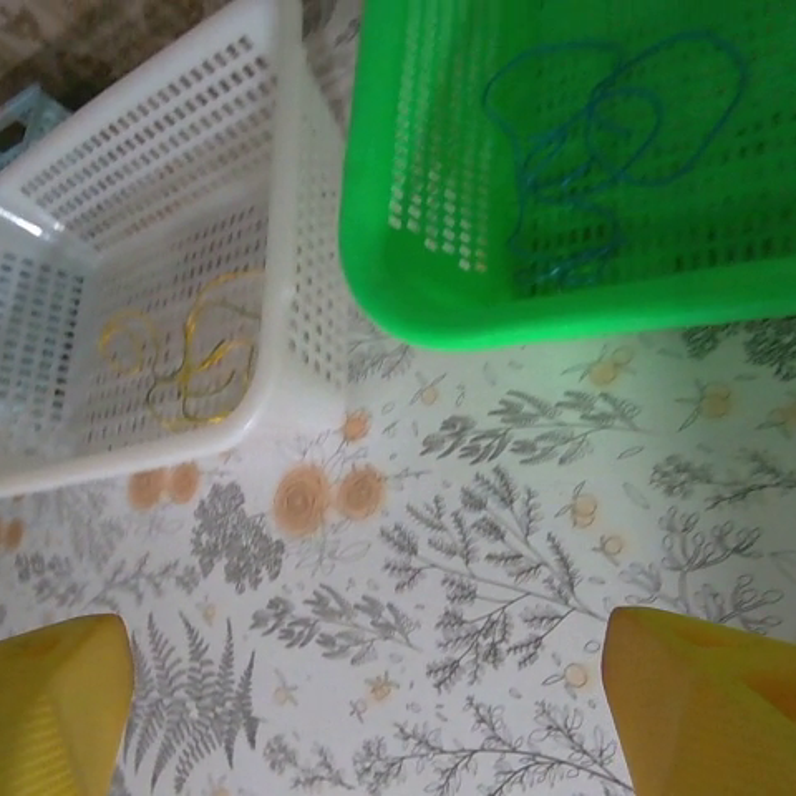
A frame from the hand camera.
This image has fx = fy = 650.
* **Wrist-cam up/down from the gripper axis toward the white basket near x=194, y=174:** up
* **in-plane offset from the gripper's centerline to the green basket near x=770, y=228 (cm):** 16.8 to the right, 2.4 up
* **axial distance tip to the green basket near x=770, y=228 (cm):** 19.6
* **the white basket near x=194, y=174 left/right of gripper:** left
